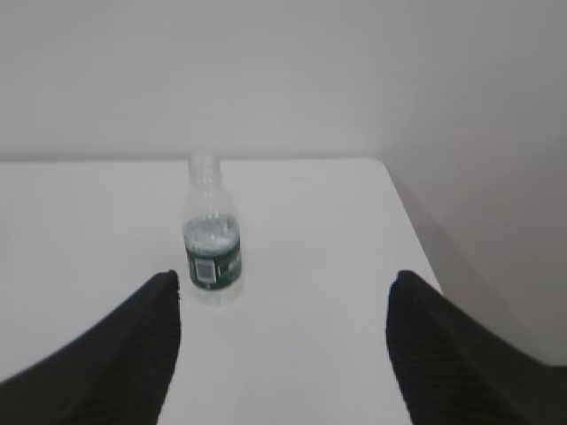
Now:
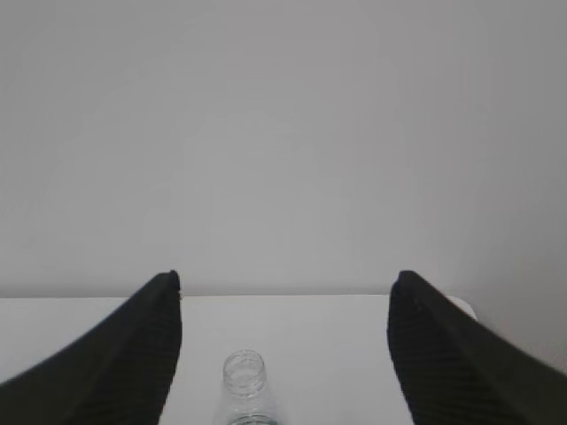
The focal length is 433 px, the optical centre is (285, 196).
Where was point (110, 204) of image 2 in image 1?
[80, 71]
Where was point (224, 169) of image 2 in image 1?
[183, 42]
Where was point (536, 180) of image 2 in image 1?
[438, 61]
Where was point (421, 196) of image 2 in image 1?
[348, 73]
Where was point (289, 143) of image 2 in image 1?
[239, 19]
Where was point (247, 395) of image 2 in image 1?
[206, 182]
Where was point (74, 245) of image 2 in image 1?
[49, 110]
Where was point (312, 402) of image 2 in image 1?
[255, 226]
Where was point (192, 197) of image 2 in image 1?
[155, 68]
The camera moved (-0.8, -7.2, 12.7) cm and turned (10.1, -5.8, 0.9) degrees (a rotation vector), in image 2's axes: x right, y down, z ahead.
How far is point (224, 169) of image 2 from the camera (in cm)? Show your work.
In image 1: (183, 42)
Lens distortion: small
Without the rotation = (183, 42) rotated by (-10.1, 5.8, -0.9) degrees = (230, 127)
Shift in y = 127 - 169 = -42 px
Pixels from centre = 127 - 196 = -69 px
Depth = (focal length * move down - pixels from centre * move ahead) / shift = (433 * (-7.2) - (-69) * 12.7) / (-42) = (-3117.6 - (-876.3)) / (-42) = -2241.3 / (-42) = 53.4 cm
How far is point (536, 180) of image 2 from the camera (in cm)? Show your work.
In image 1: (438, 61)
Lens distortion: small
Without the rotation = (438, 61) rotated by (-10.1, 5.8, -0.9) degrees = (481, 135)
Shift in x = 481 - 536 = -55 px
Pixels from centre = 481 - 285 = 196 px
Depth = (focal length * move right - pixels from centre * move ahead) / shift = (433 * (-0.8) - 196 * 12.7) / (-55) = (-346.4 - 2489.2) / (-55) = -2835.6 / (-55) = 51.6 cm
